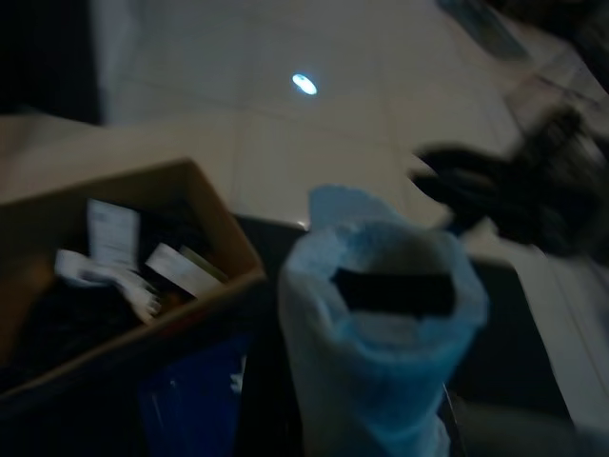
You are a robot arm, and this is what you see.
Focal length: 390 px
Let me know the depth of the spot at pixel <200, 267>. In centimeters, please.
About 68.9 cm.
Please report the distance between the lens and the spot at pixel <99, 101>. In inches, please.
About 33.4 in.
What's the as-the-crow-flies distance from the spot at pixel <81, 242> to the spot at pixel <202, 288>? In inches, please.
About 9.2 in.
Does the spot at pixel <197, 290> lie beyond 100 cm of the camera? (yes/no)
No.
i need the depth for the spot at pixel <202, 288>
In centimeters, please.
About 66.7 cm.
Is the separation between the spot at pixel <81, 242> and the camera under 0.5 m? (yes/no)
No.
